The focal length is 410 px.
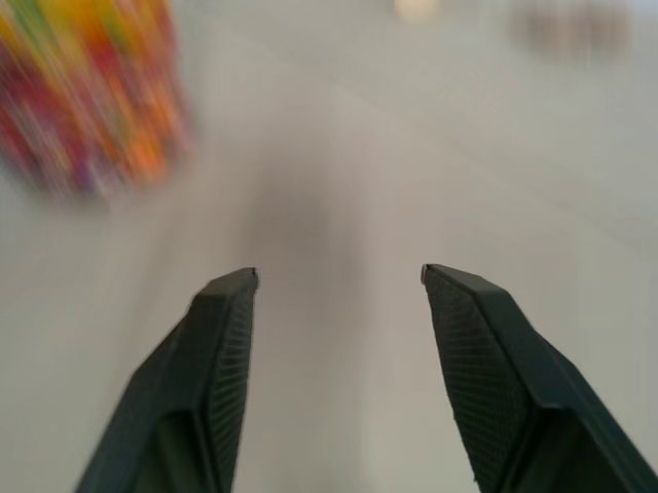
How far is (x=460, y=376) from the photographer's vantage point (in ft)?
0.259

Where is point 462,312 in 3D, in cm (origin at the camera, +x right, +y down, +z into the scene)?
(2.7, 1.3, 7.8)

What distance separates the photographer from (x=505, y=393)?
0.063 metres

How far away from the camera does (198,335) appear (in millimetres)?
68

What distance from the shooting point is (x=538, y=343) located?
0.065 metres

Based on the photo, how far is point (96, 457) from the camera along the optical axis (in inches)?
2.23

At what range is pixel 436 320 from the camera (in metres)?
0.095

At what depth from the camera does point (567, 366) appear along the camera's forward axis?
0.062m

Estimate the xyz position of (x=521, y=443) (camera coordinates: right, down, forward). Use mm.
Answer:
(30, 30, 60)

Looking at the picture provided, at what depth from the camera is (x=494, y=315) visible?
0.070m

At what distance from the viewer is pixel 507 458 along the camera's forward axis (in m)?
0.063

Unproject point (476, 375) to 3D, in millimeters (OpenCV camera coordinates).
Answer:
(27, 23, 71)
